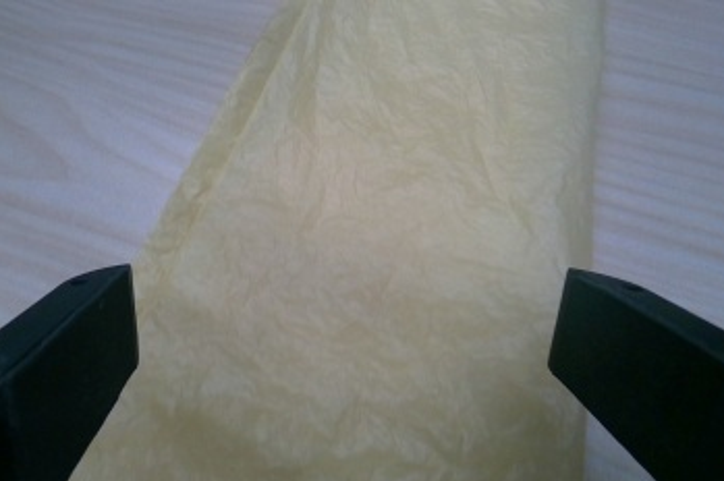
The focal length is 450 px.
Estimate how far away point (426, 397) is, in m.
0.11
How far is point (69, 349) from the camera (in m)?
0.07
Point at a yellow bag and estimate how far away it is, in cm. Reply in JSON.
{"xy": [378, 258], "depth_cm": 13.1}
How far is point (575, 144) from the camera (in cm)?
15.0
